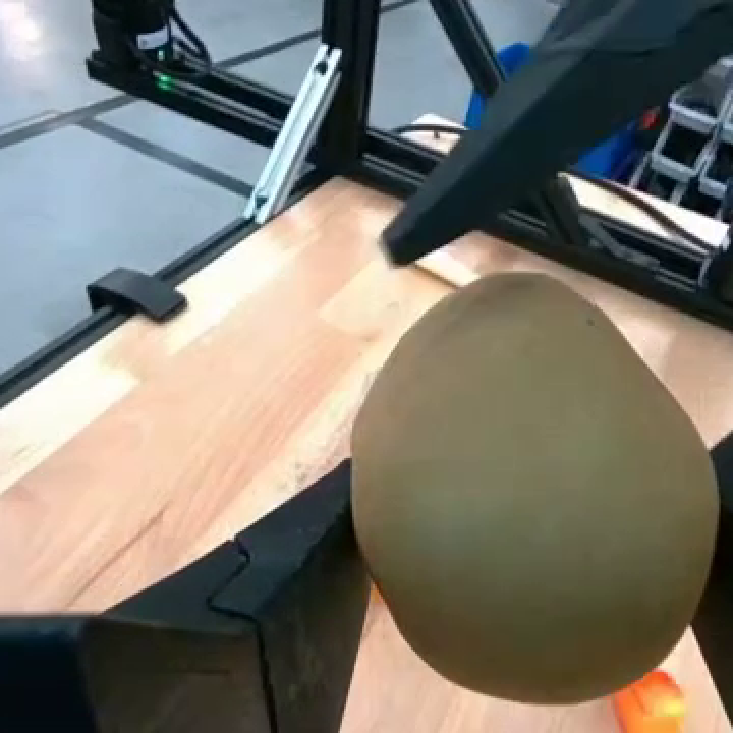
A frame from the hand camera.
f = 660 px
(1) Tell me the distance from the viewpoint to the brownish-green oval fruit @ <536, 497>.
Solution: Approx. 2.7 in
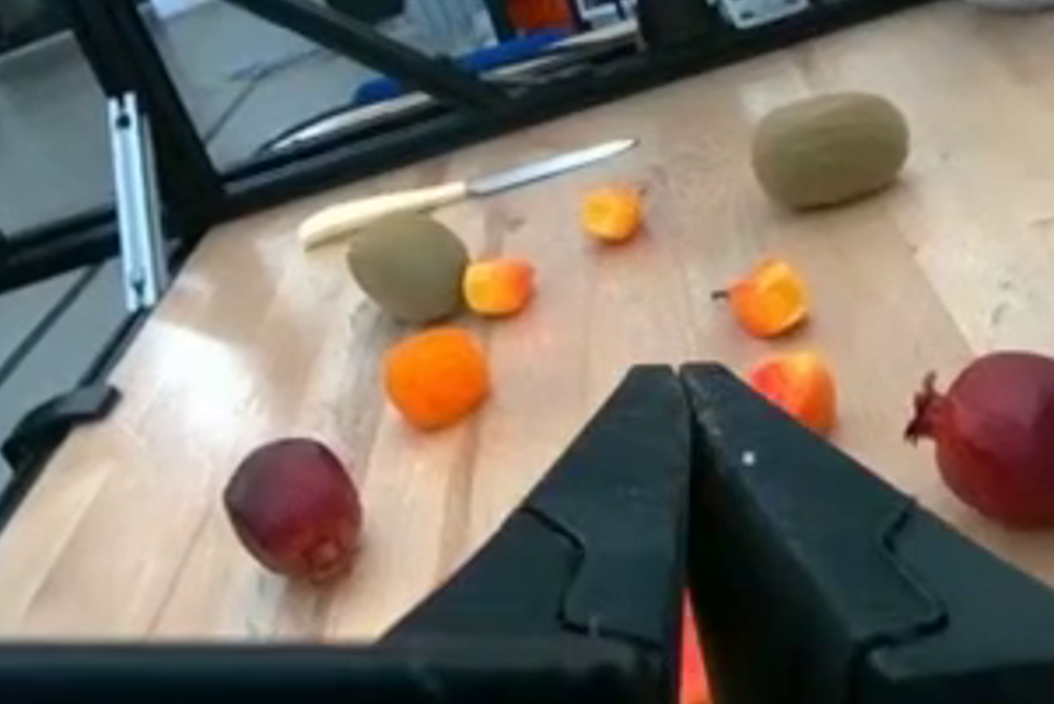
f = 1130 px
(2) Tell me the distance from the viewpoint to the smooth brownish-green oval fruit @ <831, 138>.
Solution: Approx. 20.0 in
